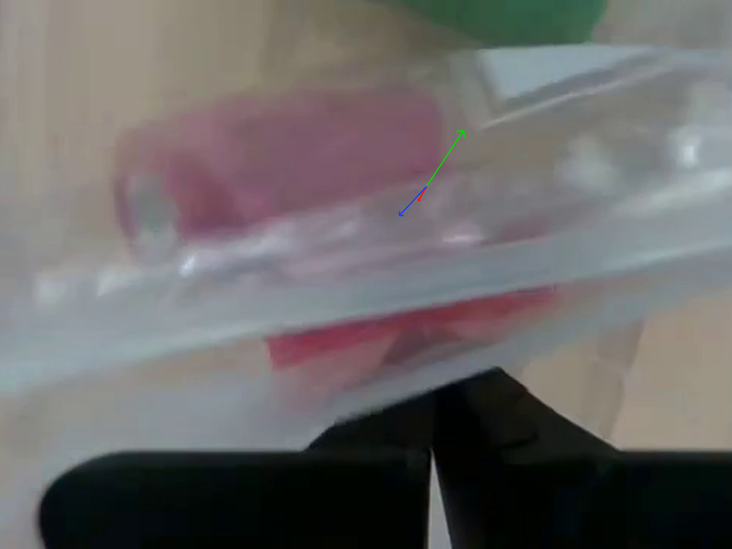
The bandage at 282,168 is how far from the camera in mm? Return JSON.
{"result_mm": 197}
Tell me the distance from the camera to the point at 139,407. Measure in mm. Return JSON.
{"result_mm": 217}
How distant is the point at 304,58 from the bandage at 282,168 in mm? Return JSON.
{"result_mm": 44}
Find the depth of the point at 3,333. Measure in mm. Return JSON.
{"result_mm": 217}
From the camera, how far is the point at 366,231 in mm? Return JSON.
{"result_mm": 198}
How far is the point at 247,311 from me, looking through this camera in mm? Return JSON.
{"result_mm": 202}
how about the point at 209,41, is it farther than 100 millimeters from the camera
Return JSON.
{"result": true}
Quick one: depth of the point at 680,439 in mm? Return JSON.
{"result_mm": 202}
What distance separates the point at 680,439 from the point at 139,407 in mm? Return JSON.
{"result_mm": 233}
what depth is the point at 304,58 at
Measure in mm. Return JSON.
{"result_mm": 192}
